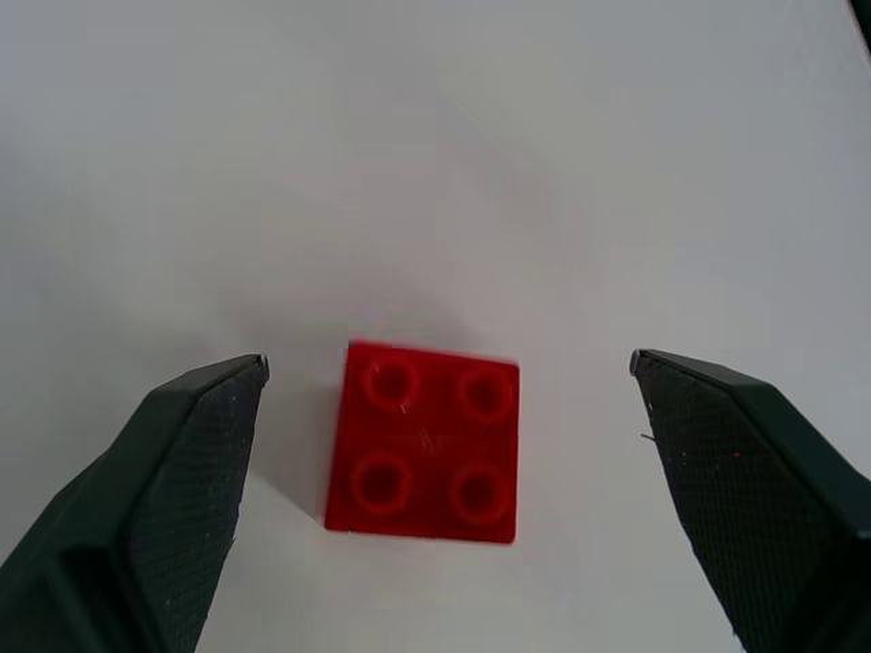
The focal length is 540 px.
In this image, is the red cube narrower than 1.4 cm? no
